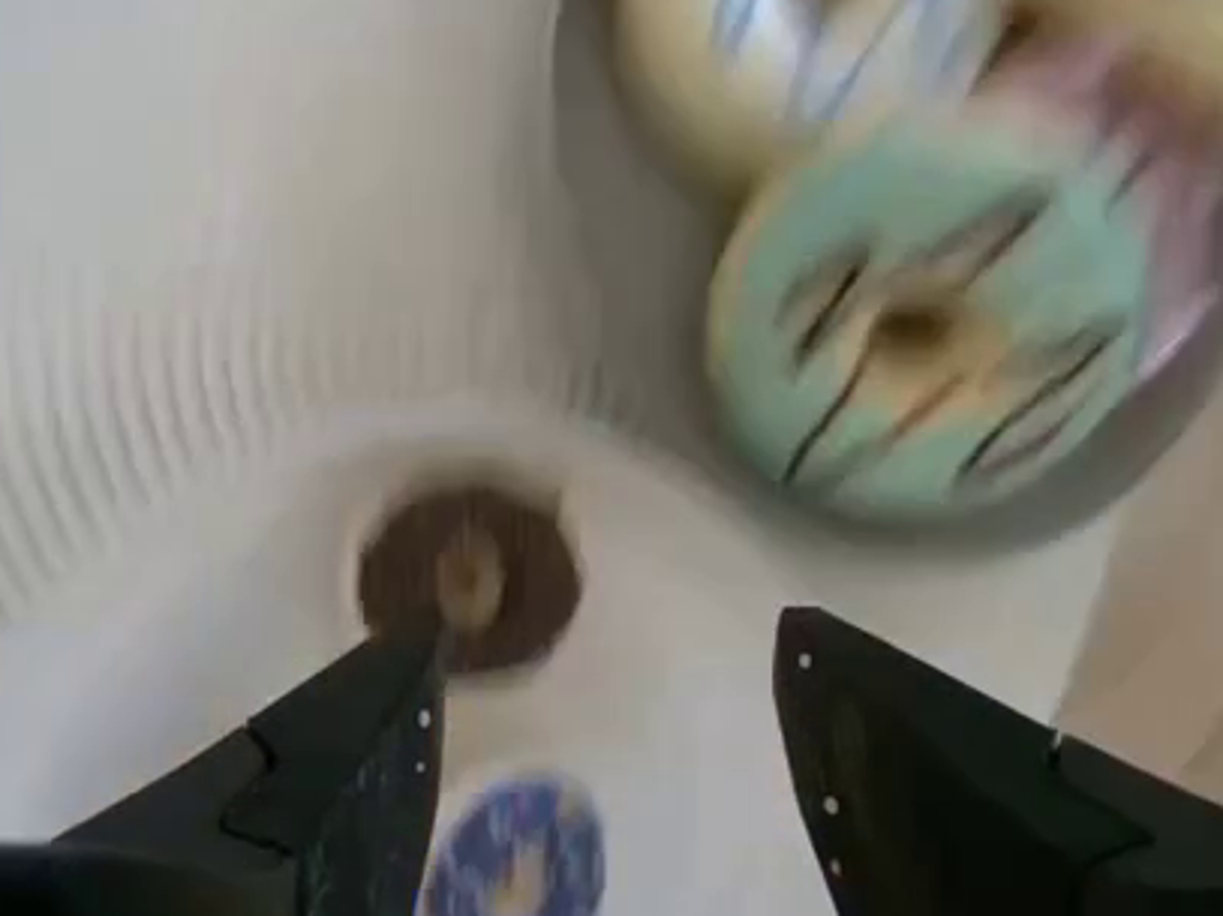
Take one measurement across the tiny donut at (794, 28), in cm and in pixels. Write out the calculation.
Physical size: about 7.4 cm
Edge pixels: (623, 60), (984, 60)
Size in pixels = 984 - 623 = 361 px
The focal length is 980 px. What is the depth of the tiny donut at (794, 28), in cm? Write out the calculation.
Distance from the camera = focal length * physical size / size in pixels = 980 * 7.4 / 361 = 20.1 cm
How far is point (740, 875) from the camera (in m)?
0.227
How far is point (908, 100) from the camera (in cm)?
19.3
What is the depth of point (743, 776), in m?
0.224
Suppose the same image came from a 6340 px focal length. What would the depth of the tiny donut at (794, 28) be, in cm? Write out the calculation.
Distance from the camera = focal length * physical size / size in pixels = 6340 * 7.4 / 361 = 130.0 cm
